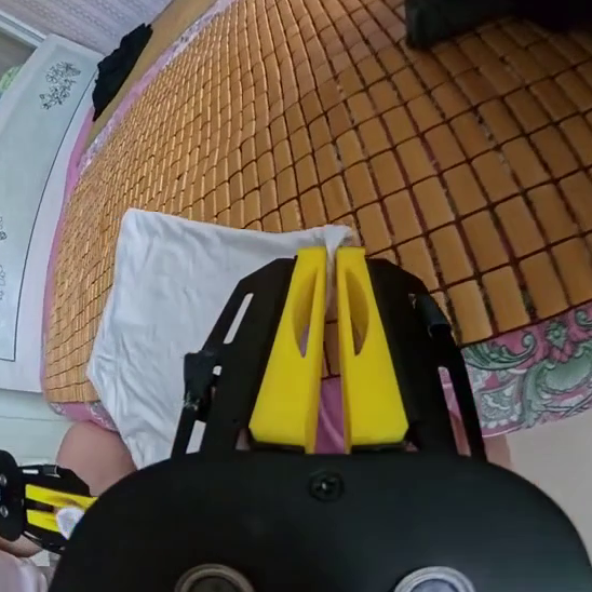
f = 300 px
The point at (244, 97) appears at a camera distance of 37 cm.
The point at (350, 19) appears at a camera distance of 27 cm.
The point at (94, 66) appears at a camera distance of 126 cm.
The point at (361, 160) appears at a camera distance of 23 cm.
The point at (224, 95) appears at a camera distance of 41 cm.
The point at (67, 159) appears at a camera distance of 113 cm.
